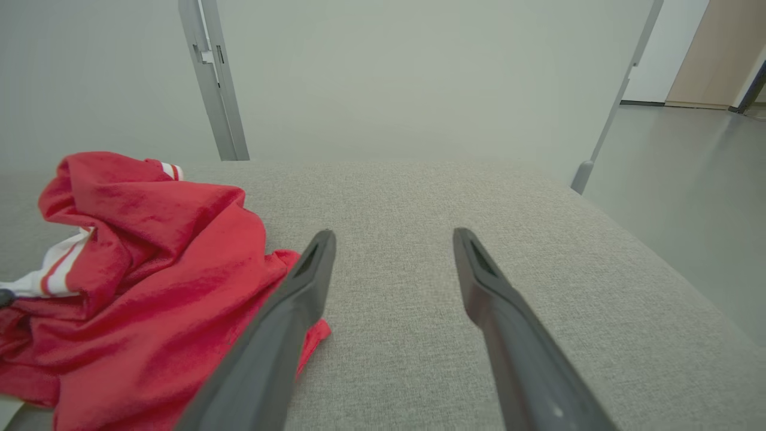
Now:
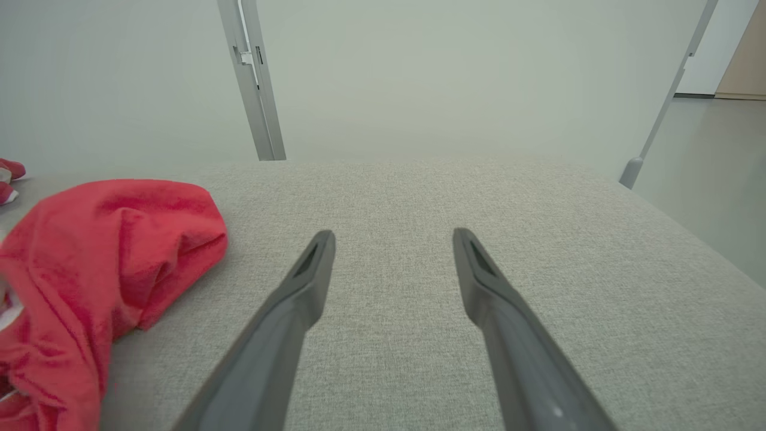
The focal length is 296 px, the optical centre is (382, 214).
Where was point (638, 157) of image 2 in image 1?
[589, 160]
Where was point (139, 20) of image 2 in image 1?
[93, 14]
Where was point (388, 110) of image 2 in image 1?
[352, 112]
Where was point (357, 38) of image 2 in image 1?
[320, 40]
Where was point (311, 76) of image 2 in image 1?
[274, 77]
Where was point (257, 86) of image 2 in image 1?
[218, 84]
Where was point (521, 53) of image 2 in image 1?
[479, 61]
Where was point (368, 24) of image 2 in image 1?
[332, 27]
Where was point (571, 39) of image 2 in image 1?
[525, 49]
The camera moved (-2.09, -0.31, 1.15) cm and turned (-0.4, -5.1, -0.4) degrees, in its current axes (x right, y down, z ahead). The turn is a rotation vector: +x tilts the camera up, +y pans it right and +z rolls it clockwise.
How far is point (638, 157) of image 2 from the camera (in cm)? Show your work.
In image 1: (589, 160)
Lens distortion: small
With the camera's turn undone = (589, 160) rotated by (0.4, 5.1, 0.4) degrees = (632, 156)
Parallax in x = 632 - 638 = -6 px, too small to triangulate
Depth ~ 79.2 cm
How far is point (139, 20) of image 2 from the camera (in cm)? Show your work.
In image 1: (93, 14)
Lens distortion: too large to triangulate
Depth ~ 58.7 cm
